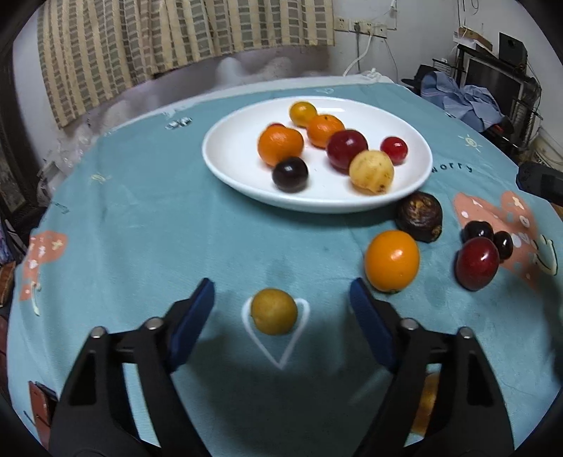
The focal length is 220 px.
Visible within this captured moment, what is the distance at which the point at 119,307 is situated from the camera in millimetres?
124

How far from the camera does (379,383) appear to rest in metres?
0.09

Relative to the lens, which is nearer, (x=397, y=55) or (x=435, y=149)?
(x=435, y=149)

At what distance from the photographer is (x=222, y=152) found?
0.23m

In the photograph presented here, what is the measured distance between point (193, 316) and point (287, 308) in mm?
50

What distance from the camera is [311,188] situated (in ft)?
0.63

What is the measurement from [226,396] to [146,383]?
0.245 feet

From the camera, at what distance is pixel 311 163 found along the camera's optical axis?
0.714 feet

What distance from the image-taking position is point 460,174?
0.20 m

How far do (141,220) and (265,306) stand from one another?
0.16 meters

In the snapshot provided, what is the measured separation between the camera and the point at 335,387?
0.09m

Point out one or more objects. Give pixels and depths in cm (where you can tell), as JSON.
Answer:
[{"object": "dark brown fruit", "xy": [419, 216], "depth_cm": 14.3}, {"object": "orange fruit", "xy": [392, 261], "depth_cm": 11.1}, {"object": "small yellow fruit", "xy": [273, 310], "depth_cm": 10.7}, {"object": "pale yellow fruit", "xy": [371, 172], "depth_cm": 15.6}, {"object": "teal printed cloth", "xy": [140, 210], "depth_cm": 19.7}, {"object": "white plate", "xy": [232, 168]}]

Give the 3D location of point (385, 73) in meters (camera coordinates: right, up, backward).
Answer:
(0.601, 0.870, -0.924)

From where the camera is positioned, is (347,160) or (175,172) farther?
(175,172)

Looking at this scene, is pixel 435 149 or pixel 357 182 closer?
pixel 357 182

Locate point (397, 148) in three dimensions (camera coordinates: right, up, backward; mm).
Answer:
(122, 79, -195)

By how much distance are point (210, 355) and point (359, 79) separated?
0.68 meters

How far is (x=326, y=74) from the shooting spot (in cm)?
91.6
